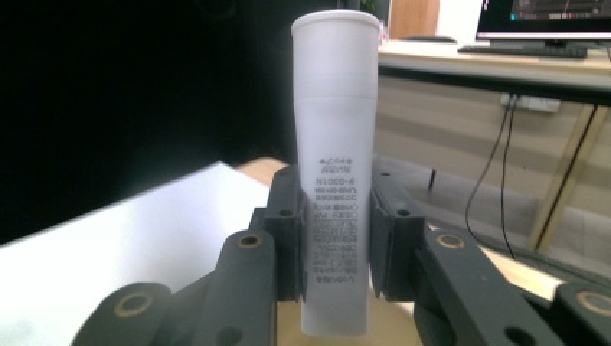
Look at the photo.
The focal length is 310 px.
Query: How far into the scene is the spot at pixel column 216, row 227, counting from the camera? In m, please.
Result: 0.387 metres
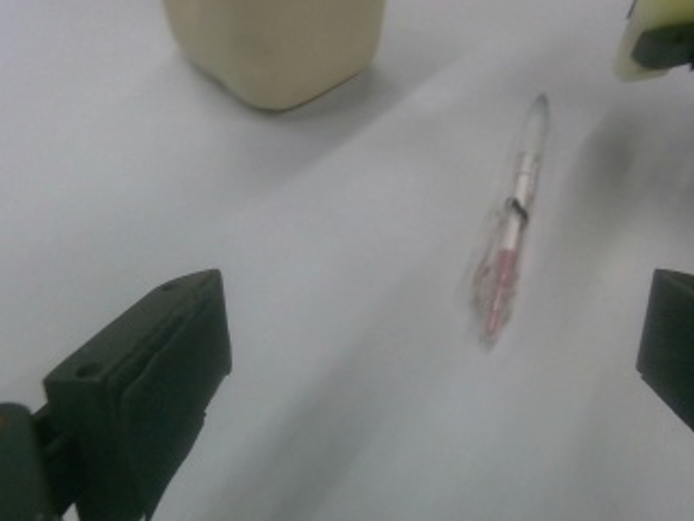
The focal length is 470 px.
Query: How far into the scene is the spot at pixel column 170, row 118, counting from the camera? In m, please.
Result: 0.214 metres
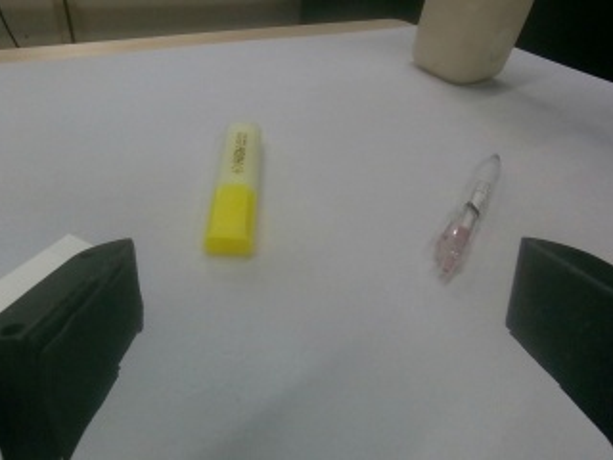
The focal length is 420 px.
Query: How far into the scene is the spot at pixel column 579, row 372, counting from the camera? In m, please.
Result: 0.076 metres
